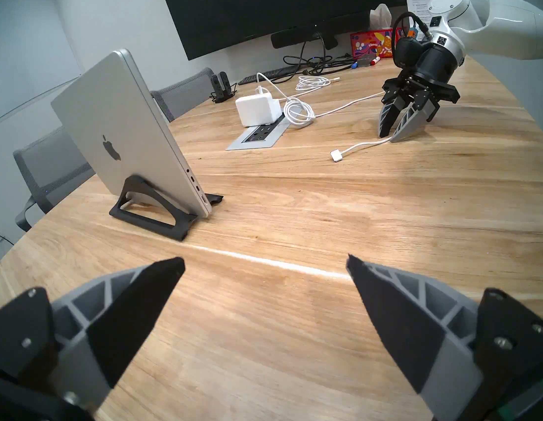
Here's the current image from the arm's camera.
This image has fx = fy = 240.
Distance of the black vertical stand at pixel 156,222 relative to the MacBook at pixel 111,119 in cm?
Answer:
Approx. 15.8 centimeters
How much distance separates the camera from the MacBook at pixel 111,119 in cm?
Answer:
Approx. 27.7 centimeters
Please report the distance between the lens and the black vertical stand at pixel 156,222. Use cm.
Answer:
Approx. 35.4 centimeters
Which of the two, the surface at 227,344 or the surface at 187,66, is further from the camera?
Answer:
The surface at 187,66
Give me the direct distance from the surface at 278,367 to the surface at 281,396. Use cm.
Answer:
Approx. 2.1 centimeters
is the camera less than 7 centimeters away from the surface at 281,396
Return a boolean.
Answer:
False
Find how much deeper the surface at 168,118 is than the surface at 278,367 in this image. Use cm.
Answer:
Approx. 86.6 centimeters
